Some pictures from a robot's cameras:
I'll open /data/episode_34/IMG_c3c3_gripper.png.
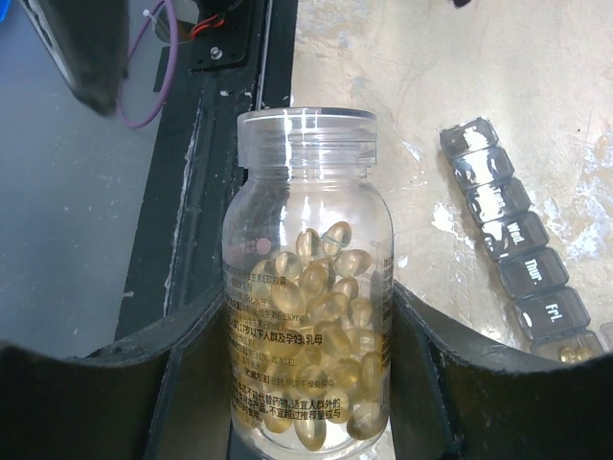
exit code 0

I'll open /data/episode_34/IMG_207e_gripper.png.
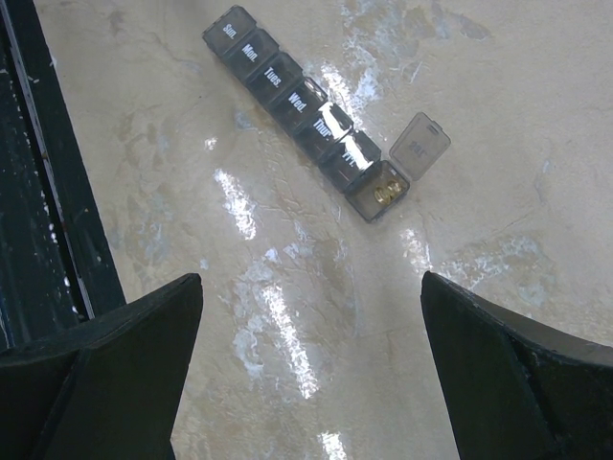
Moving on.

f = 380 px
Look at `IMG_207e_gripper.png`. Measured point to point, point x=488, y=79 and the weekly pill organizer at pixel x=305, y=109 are 136 millimeters apart.
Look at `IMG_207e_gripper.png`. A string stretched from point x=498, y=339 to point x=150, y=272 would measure 269 millimeters.
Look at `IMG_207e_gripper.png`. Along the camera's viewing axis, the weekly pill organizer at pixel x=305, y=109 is 267 millimeters out.
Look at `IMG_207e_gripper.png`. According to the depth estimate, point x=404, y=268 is 263 millimeters from the camera.
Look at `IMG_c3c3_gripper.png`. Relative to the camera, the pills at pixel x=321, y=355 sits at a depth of 96 millimeters.
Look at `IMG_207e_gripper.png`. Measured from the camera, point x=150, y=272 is 295 millimeters away.
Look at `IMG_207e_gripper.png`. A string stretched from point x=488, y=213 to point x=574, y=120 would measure 88 millimeters.
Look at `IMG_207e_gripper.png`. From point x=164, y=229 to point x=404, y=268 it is 188 millimeters.
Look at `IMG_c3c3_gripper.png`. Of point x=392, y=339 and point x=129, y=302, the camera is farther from point x=129, y=302.
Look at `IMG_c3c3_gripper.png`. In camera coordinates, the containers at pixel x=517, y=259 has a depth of 258 millimeters.
